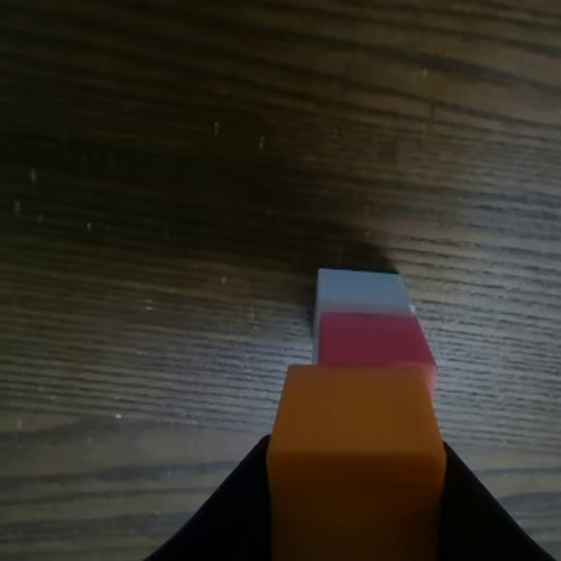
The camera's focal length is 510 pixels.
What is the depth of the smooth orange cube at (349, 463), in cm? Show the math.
Real size: about 2.8 cm
Opposite edges: (268, 463), (444, 463)
Apparent size = 444 - 268 = 176 px
Depth = focal length * real size / apparent size = 510 * 2.8 / 176 = 8.1 cm
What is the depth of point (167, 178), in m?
0.145
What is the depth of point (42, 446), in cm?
17.0
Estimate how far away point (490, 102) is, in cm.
14.3
